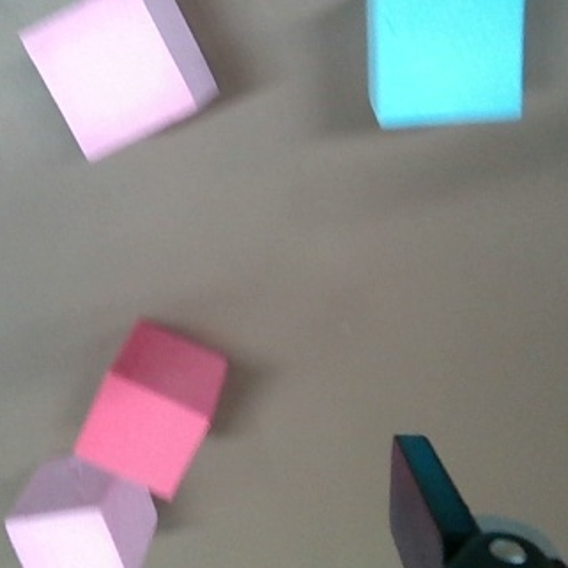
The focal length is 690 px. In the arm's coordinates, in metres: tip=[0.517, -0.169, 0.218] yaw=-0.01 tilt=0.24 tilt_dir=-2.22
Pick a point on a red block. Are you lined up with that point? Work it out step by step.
Red block: pixel (153, 407)
Where the gripper would land: (273, 207)
Error right in the picture ≈ -0.059 m
Error up in the picture ≈ -0.095 m
Picture right, in the arm's axes = (cos(yaw), sin(yaw)) = (cos(-0.01), sin(-0.01)) = (1.000, -0.010)
Picture up, in the arm's axes = (-sin(yaw), cos(yaw)) = (0.010, 1.000)
Move = error right × picture right + error up × picture up = -0.059 × (1.000, -0.010) + (-0.095) × (0.010, 1.000) = (-0.060, -0.094) m
Target = tip + move = (0.517, -0.169) + (-0.060, -0.094) = (0.457, -0.263) m
Length of the move = √((-0.060)² + (-0.094)²) = 0.112 m
Lined up (within 0.02 m)? 0.112 ≥ 0.02, so no
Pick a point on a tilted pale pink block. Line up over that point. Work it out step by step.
Tilted pale pink block: pixel (80, 529)
Where the gripper would land: (273, 207)
Error right in the picture ≈ -0.108 m
Error up in the picture ≈ -0.181 m
Picture right, in the arm's axes = (cos(yaw), sin(yaw)) = (cos(-0.01), sin(-0.01)) = (1.000, -0.010)
Picture up, in the arm's axes = (-sin(yaw), cos(yaw)) = (0.010, 1.000)
Move = error right × picture right + error up × picture up = -0.108 × (1.000, -0.010) + (-0.181) × (0.010, 1.000) = (-0.110, -0.180) m
Target = tip + move = (0.517, -0.169) + (-0.110, -0.180) = (0.407, -0.349) m
Length of the move = √((-0.110)² + (-0.180)²) = 0.211 m
Lined up already (within 0.02 m)? 0.211 ≥ 0.02, so no
